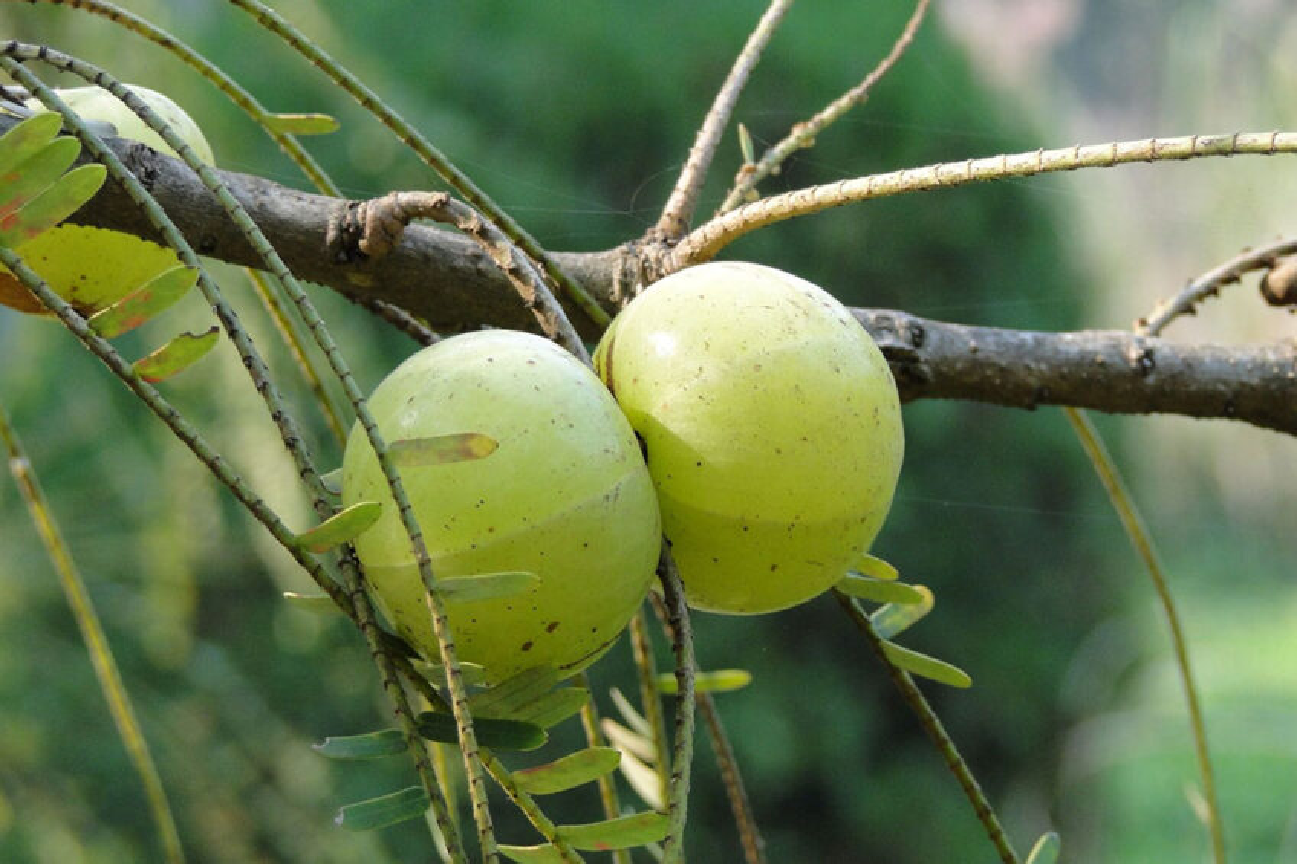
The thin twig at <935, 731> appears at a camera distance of 193 millimeters.
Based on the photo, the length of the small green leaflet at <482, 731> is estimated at 11 millimeters.
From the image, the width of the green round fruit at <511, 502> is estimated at 29 millimeters.
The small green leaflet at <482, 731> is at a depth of 170 millimeters.
